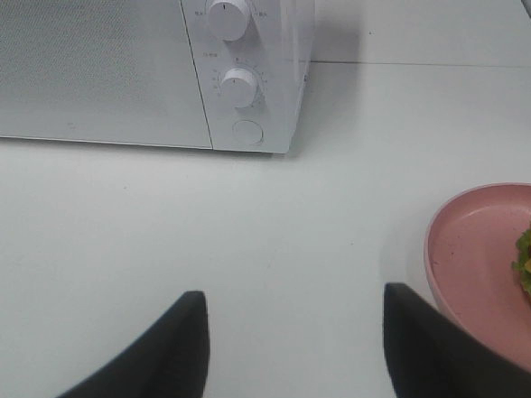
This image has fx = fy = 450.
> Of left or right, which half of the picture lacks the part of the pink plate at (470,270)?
Left
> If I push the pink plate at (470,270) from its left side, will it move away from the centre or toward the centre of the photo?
Away from the centre
